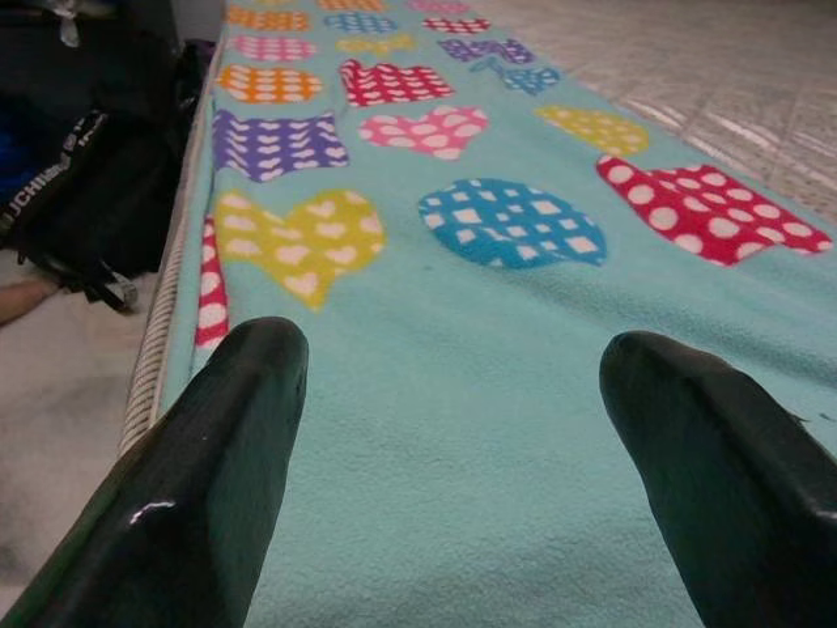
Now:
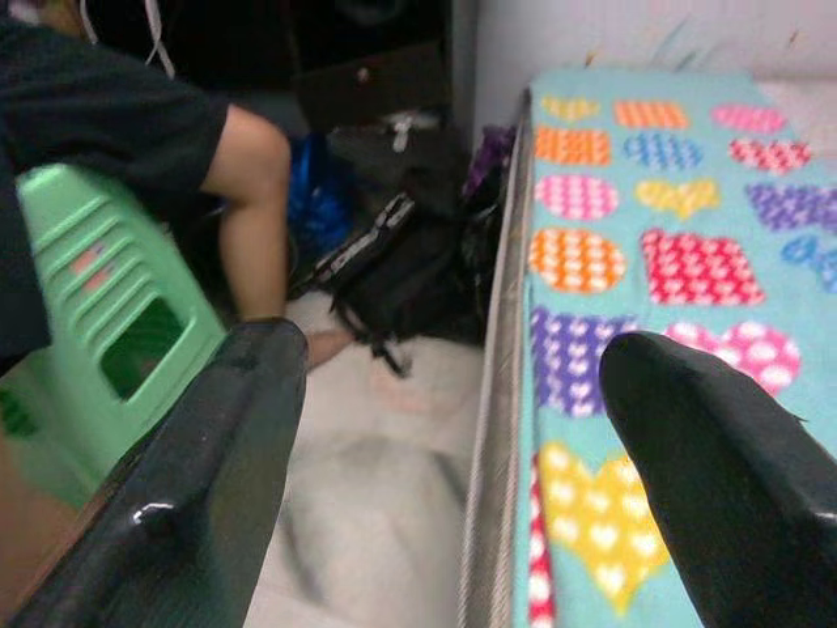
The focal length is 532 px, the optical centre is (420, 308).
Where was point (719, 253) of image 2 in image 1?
[415, 74]
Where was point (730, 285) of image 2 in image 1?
[425, 90]
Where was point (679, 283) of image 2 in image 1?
[377, 93]
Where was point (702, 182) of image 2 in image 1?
[399, 39]
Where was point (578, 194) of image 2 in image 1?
[275, 47]
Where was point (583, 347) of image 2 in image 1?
[275, 137]
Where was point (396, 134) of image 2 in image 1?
[60, 22]
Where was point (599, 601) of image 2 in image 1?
[288, 299]
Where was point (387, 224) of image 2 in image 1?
[79, 146]
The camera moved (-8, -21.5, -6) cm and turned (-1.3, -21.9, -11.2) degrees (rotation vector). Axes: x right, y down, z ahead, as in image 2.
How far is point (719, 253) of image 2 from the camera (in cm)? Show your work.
Same point in image 1: (415, 74)
Lens distortion: small
With the camera's turn undone = (415, 74) rotated by (1.3, 21.9, 11.2) degrees = (682, 62)
Disparity in y = 62 - 253 = -191 px
Pixels from centre = 62 - 308 = -246 px
Depth = (focal length * move down - pixels from centre * move ahead) / disparity = (532 * (-21.5) - (-246) * (-6)) / (-191) = (-11438 - 1476) / (-191) = -12914 / (-191) = 67.6 cm
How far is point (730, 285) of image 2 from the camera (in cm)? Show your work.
Same point in image 1: (425, 90)
Lens distortion: small
With the camera's turn undone = (425, 90) rotated by (1.3, 21.9, 11.2) degrees = (690, 80)
Disparity in y = 80 - 285 = -205 px
Pixels from centre = 80 - 308 = -228 px
Depth = (focal length * move down - pixels from centre * move ahead) / disparity = (532 * (-21.5) - (-228) * (-6)) / (-205) = (-11438 - 1368) / (-205) = -12806 / (-205) = 62.5 cm
